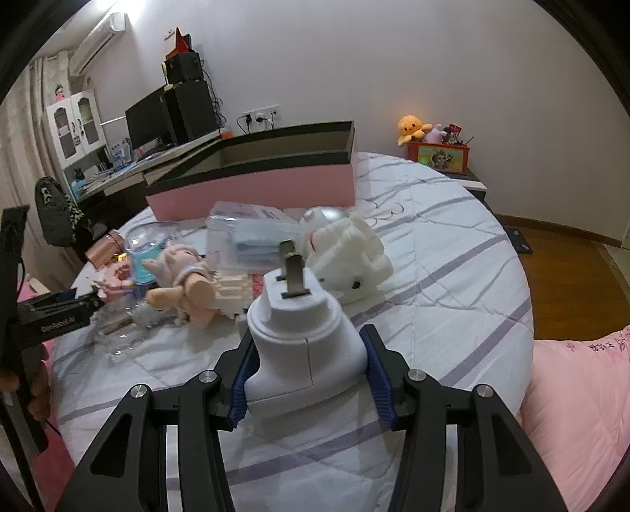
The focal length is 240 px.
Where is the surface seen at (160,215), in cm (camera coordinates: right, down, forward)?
(-20.8, -7.5, 28.7)

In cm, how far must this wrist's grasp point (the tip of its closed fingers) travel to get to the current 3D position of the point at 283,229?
6.5

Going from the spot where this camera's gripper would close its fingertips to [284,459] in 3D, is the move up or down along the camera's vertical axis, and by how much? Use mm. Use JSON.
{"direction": "down", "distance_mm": 43}

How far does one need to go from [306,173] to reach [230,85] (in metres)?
1.43

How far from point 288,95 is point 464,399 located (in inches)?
58.09

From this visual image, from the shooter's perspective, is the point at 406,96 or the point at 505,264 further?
the point at 406,96

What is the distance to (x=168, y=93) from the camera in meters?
0.88

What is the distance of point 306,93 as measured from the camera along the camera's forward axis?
1086 millimetres

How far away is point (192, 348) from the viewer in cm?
13.1

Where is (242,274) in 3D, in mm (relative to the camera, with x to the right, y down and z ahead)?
(-40, 3, 141)

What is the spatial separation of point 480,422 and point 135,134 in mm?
2056

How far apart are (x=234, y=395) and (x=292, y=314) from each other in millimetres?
34

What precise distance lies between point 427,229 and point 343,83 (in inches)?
49.97

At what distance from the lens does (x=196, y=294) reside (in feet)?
0.40

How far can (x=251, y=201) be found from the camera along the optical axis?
0.25 m

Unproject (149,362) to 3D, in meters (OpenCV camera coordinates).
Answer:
(-0.104, 0.060, 0.125)

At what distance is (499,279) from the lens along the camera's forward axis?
13.0 centimetres

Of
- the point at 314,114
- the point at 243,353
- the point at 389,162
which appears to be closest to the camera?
the point at 243,353

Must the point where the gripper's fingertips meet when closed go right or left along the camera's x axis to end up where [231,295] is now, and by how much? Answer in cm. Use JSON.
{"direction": "left", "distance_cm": 4.5}

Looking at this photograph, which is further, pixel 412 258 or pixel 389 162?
pixel 389 162

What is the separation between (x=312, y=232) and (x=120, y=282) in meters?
0.17

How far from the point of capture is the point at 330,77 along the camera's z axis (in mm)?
997

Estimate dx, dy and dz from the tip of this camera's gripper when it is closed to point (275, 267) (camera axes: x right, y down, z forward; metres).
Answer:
(-0.021, -0.038, 0.014)

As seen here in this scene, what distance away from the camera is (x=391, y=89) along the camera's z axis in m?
0.97

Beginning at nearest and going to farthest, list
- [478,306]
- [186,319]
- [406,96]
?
[478,306] → [186,319] → [406,96]

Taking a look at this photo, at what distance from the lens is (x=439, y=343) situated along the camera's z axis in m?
0.11

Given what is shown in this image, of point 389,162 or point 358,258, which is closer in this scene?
point 358,258
